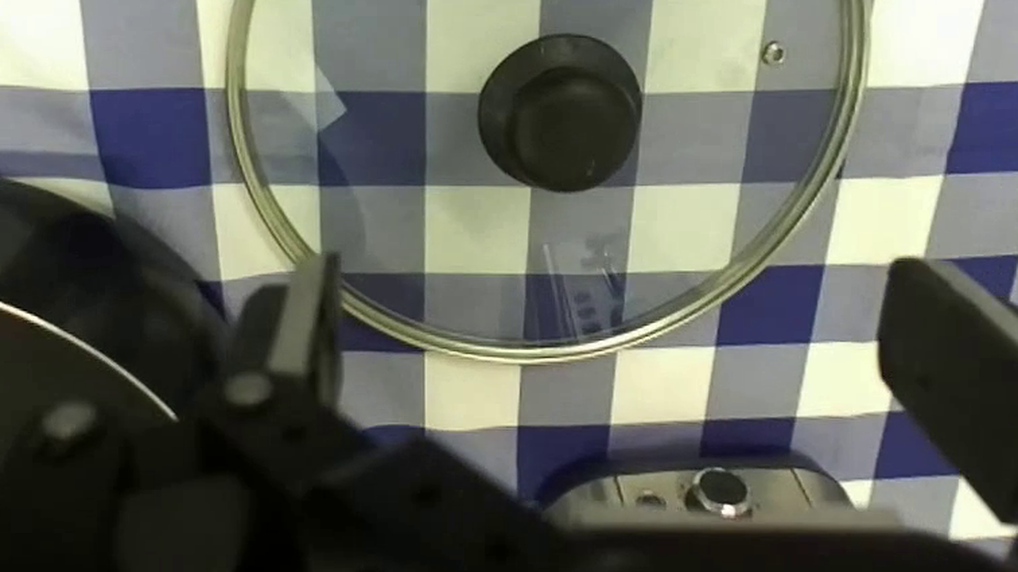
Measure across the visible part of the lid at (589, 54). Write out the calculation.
Actual size ~ 24.6 cm
Edges: (230, 37), (863, 67)
Size in pixels = sqrt((863 - 230)**2 + (67 - 37)**2) = 634 px
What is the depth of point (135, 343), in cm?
33.0
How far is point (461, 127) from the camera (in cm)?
39.4
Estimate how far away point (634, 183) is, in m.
0.409
